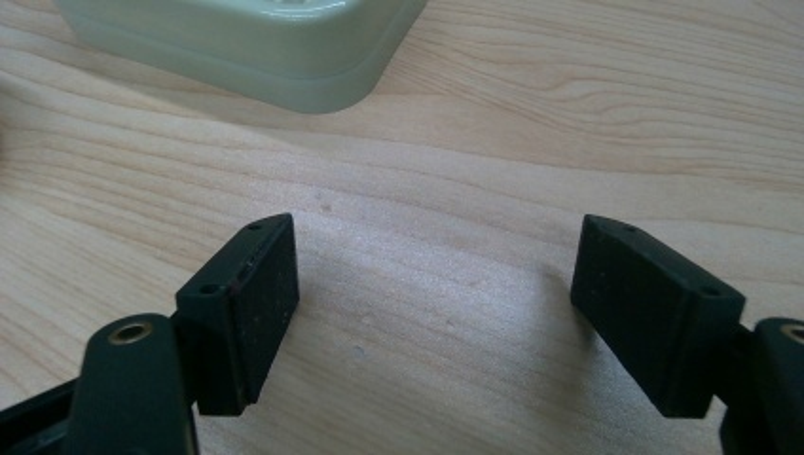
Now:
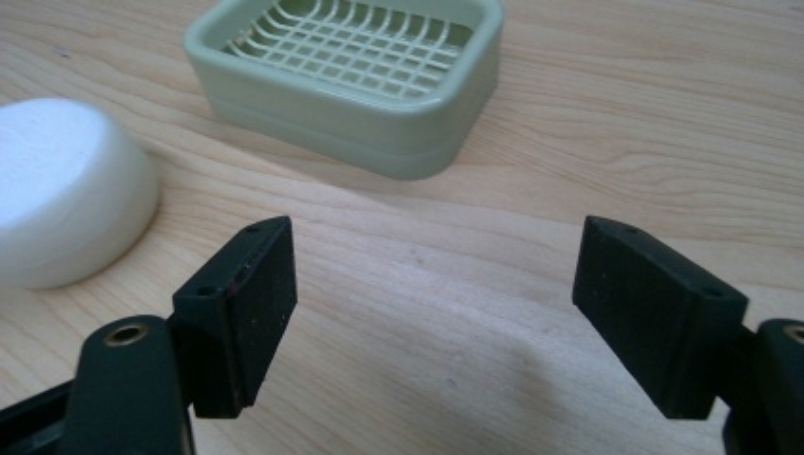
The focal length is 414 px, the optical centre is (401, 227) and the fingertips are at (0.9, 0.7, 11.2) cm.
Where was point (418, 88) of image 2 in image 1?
out of view
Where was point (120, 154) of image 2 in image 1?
out of view
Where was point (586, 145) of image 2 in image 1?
[526, 70]
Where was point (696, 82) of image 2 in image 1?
[647, 2]
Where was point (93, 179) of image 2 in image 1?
out of view
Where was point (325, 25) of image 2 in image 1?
out of view
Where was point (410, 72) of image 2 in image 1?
out of view
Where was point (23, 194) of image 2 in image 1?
out of view
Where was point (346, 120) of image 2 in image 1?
[232, 35]
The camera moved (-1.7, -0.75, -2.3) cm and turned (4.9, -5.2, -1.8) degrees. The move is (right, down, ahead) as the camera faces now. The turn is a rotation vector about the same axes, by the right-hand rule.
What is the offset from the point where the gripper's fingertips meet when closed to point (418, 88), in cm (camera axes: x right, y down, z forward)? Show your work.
In image 1: out of view, so can't triangulate
Estimated depth ≈ 16.5 cm
Right of the camera = (x − centre x) × depth ÷ focal length = (418 − 401) × 16.5 ÷ 414 = 0.7 cm
Down from the camera = (y − centre y) × depth ÷ focal length = (88 − 227) × 16.5 ÷ 414 = -5.5 cm
From the fingertips = (right, down, depth) − fingertips = (0.7, -5.5, 16.5) − (0.9, 0.7, 11.2) = (-0.2, -6.2, 5.3) cm
Would closing now pinch that exact spot? no
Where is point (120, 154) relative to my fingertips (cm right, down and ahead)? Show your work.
In image 1: out of view, so can't triangulate
Estimated depth ≈ 13.8 cm
Right of the camera = (x − centre x) × depth ÷ focal length = (120 − 401) × 13.8 ÷ 414 = -9.4 cm
Down from the camera = (y − centre y) × depth ÷ focal length = (154 − 227) × 13.8 ÷ 414 = -2.4 cm
From the fingertips = (right, down, depth) − fingertips = (-9.4, -2.4, 13.8) − (0.9, 0.7, 11.2) = (-10.3, -3.1, 2.6) cm
Would closing now pinch that exact spot? no
